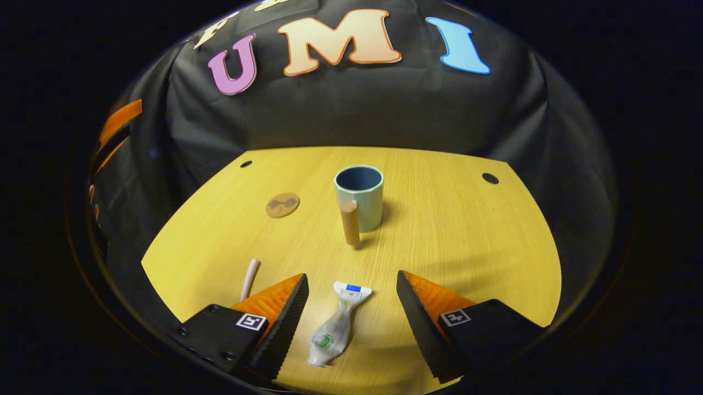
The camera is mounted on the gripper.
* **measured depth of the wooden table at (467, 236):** 26.4 cm
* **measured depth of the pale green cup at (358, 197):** 25.4 cm
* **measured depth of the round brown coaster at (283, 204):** 38.7 cm
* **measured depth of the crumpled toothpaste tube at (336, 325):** 16.9 cm
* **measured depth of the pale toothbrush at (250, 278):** 23.7 cm
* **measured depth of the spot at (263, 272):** 25.4 cm
